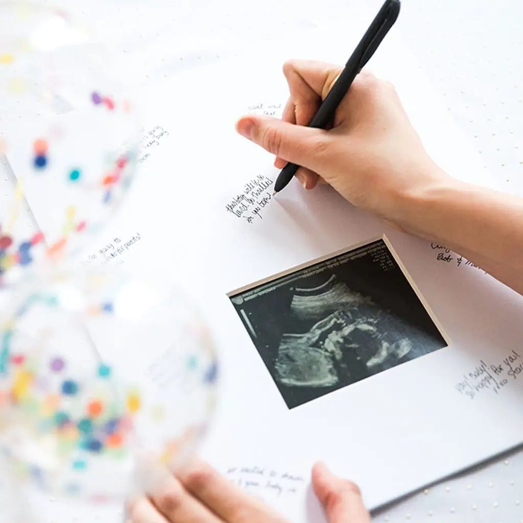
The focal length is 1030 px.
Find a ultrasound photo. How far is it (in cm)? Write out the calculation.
Position in the image: (336, 323)
Edge pixels: (251, 336), (425, 307)
Span in pixels = sqrt((425 - 251)^2 + (336 - 307)^2) = 176 px
True span ≈ 9.3 cm
Depth = focal length * true span / span in pixels = 1030 * 9.3 / 176 = 54.4 cm
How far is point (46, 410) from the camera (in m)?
0.492
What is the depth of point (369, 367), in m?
0.530
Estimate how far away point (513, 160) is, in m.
0.606
